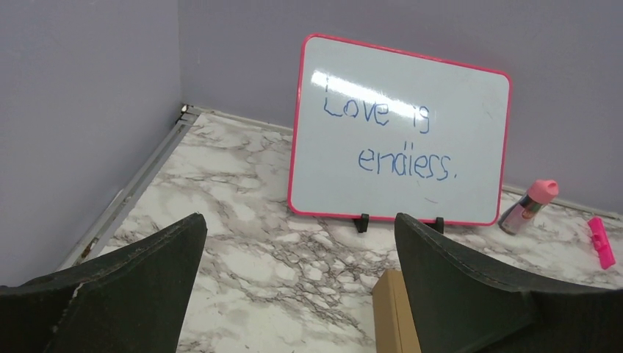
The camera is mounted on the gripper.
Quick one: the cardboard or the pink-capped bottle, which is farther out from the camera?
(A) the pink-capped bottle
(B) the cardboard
A
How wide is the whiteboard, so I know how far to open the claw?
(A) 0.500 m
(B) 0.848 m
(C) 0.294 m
C
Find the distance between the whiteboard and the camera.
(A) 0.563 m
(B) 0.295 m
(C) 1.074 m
A
